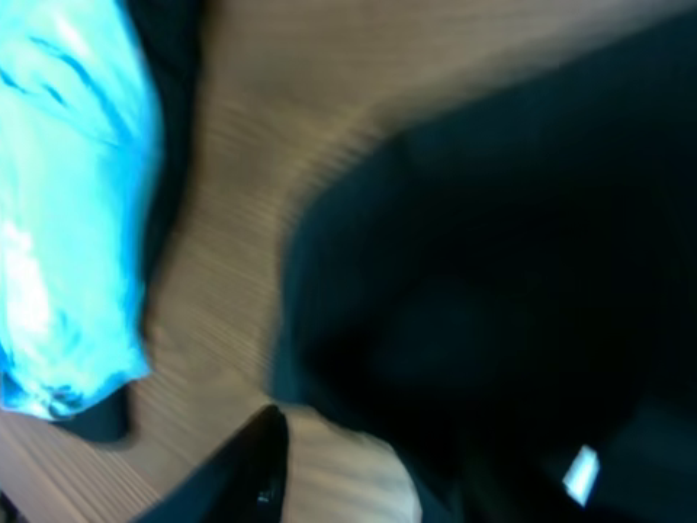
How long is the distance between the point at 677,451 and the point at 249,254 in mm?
226

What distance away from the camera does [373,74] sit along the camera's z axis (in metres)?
0.228

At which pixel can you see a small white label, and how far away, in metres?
(580, 475), 0.189 metres

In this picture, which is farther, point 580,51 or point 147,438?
point 147,438

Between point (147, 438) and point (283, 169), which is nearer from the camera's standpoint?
point (283, 169)

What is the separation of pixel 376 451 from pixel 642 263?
0.153 metres

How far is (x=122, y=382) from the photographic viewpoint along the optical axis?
34.9 cm

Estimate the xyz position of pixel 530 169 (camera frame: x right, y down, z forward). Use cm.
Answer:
(7.6, -3.8, 19.2)

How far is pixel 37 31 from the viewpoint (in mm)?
328

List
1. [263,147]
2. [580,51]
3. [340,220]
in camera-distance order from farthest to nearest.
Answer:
1. [263,147]
2. [340,220]
3. [580,51]

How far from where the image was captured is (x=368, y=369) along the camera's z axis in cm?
24.2

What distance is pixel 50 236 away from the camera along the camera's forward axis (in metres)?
0.364

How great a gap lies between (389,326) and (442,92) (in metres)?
0.113

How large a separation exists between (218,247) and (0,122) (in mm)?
220

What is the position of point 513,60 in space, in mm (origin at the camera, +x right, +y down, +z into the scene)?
(69, -84, 192)

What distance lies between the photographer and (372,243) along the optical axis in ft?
0.769

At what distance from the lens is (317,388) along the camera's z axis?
0.259 m

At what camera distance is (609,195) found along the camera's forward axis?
0.584ft
